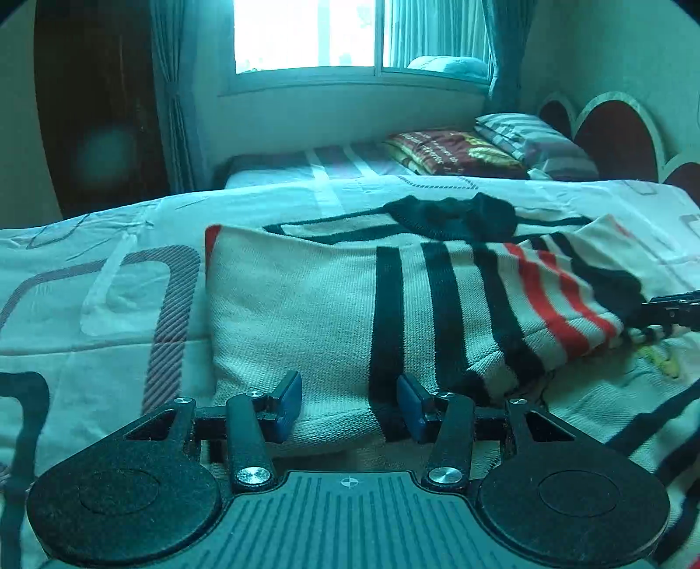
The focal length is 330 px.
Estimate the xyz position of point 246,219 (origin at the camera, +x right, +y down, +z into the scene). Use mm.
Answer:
(-106, -87, 313)

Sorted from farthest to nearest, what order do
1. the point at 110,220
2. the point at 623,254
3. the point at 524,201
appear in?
the point at 524,201 → the point at 110,220 → the point at 623,254

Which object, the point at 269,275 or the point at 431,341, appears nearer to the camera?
the point at 431,341

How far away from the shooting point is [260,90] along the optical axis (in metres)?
1.394

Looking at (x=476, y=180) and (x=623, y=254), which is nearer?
(x=623, y=254)

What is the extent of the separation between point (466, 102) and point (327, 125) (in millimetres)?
902

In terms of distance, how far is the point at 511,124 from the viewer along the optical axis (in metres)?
1.399

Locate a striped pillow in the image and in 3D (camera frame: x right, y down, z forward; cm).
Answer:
(530,140), at (86.8, -79.6, 126.9)

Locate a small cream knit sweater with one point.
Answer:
(306, 315)

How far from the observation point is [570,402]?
0.485 ft

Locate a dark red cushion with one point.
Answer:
[455, 151]

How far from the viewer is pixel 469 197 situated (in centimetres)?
37.1

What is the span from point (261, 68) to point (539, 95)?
1.780 meters

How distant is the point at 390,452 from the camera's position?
0.463 ft

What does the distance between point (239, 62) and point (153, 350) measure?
1875 millimetres

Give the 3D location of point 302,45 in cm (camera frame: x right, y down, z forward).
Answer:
(-28.2, -148.5, 142.5)

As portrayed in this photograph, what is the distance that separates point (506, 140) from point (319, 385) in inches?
67.88

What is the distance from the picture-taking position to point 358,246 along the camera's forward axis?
26.4 centimetres

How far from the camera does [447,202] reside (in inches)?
13.37

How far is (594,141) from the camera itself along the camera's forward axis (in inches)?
51.83

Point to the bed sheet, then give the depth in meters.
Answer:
[110,285], 0.229 meters
